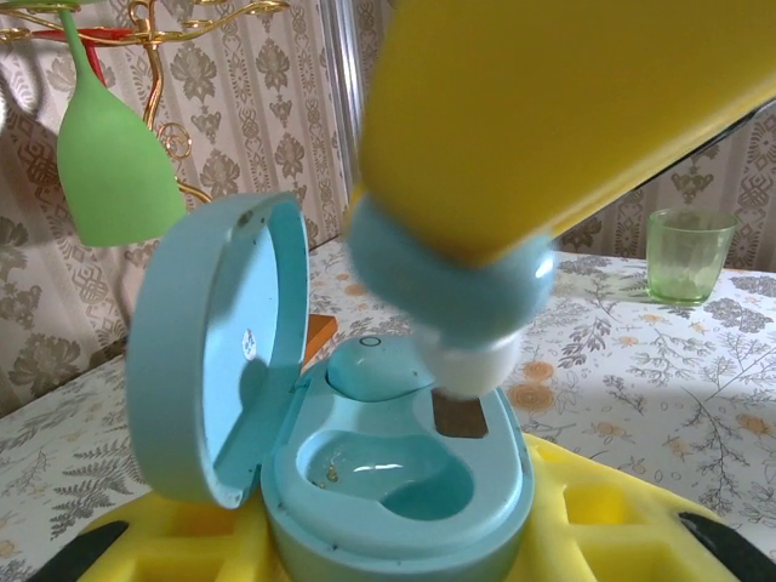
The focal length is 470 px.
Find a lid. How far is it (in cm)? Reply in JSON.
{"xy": [220, 321], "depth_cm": 7.2}
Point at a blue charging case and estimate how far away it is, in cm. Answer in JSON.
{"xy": [389, 479], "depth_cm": 6.6}
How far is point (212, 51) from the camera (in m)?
0.620
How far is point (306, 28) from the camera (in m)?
0.750
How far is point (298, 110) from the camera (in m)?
0.764
